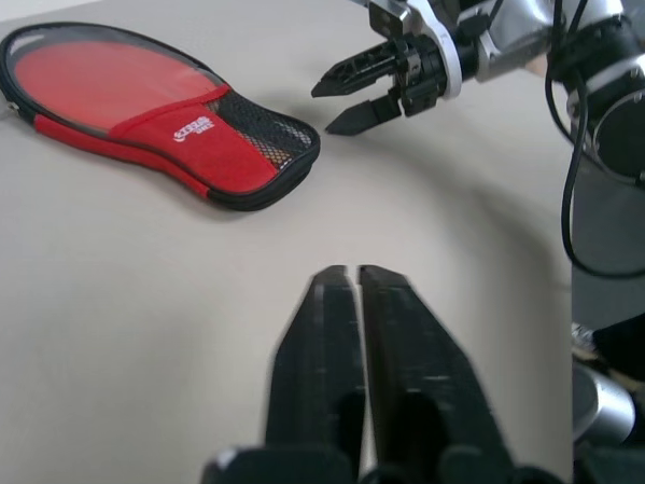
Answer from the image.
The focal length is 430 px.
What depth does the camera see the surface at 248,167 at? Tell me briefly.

Maybe 28.4 cm.

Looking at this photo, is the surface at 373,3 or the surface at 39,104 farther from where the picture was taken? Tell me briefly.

Looks like the surface at 373,3.

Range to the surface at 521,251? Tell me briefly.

33.2 cm.

